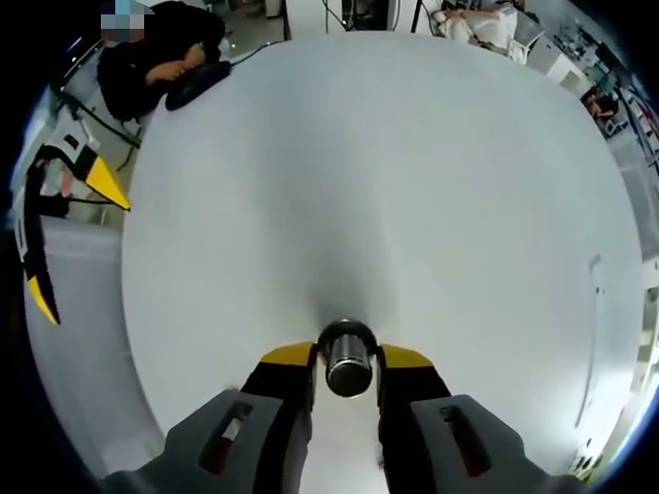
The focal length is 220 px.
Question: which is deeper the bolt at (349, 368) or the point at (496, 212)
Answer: the point at (496, 212)

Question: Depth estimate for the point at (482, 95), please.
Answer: 18.3 centimeters

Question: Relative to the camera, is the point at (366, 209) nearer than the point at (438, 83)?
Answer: yes

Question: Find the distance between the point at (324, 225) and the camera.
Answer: 15.5 centimeters

